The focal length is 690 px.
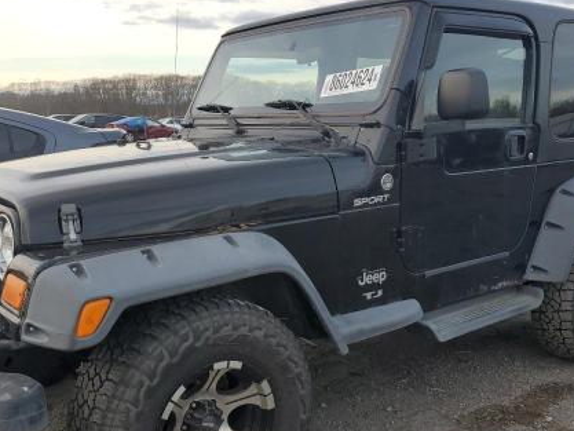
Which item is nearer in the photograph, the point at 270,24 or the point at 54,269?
the point at 54,269

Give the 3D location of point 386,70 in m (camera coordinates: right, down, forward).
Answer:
(0.46, -0.67, 3.23)

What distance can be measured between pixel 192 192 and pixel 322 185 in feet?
1.97

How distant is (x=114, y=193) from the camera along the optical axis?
99.5 inches

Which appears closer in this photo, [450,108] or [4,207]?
[4,207]

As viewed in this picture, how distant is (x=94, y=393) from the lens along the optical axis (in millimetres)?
2311

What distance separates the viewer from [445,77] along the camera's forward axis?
3.11 m

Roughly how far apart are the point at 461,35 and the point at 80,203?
2.10m

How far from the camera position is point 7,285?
238 cm

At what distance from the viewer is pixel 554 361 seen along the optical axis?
170 inches

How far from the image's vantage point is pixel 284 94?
3687 millimetres

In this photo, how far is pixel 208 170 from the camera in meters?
2.76

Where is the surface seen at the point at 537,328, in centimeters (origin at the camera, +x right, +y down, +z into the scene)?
(153, 69, 419)

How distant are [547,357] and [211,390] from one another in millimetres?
2679

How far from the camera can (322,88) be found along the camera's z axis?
3484mm

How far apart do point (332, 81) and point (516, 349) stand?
229cm

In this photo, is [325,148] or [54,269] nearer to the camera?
[54,269]

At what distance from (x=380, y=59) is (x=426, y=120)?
0.36 metres

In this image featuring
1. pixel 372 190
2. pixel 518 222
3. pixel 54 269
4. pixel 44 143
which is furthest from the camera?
pixel 44 143

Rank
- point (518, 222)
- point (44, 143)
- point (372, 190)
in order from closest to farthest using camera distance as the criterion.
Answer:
point (372, 190), point (518, 222), point (44, 143)

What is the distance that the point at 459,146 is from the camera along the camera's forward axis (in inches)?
135

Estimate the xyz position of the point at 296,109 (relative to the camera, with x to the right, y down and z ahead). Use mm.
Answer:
(48, -529, 3481)

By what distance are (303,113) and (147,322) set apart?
1.47 metres
